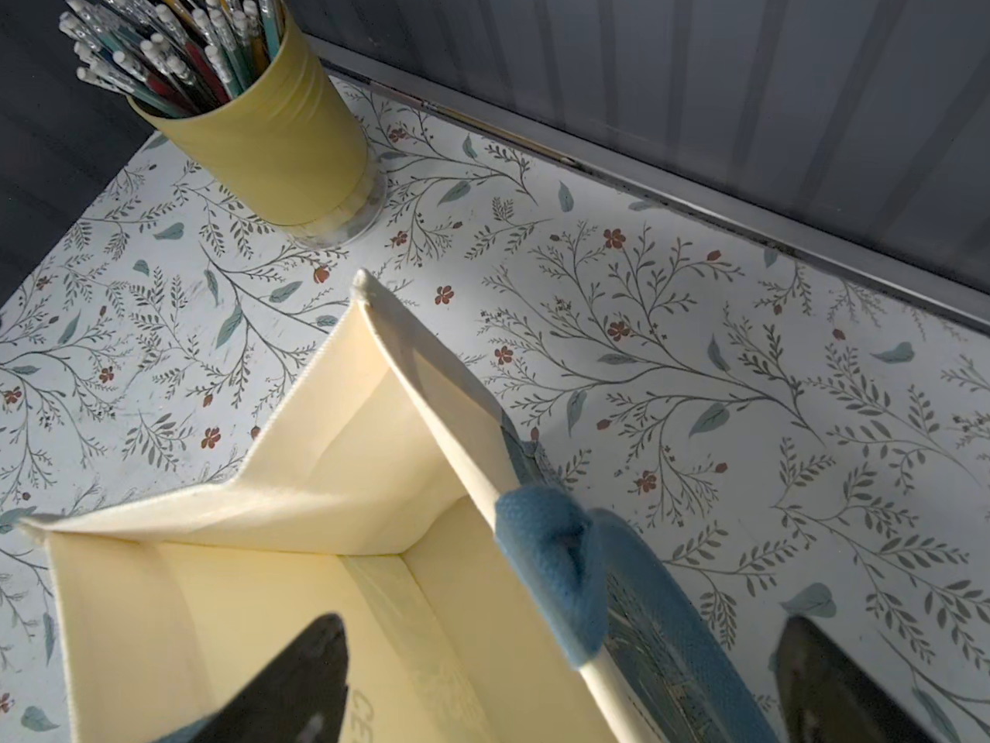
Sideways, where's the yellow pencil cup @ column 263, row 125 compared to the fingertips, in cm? About 19.5 cm left.
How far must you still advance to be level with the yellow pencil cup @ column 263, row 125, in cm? 29.1 cm in the pointing direction.
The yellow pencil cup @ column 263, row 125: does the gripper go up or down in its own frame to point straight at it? Move up.
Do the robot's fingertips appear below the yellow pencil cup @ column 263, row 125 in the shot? Yes.
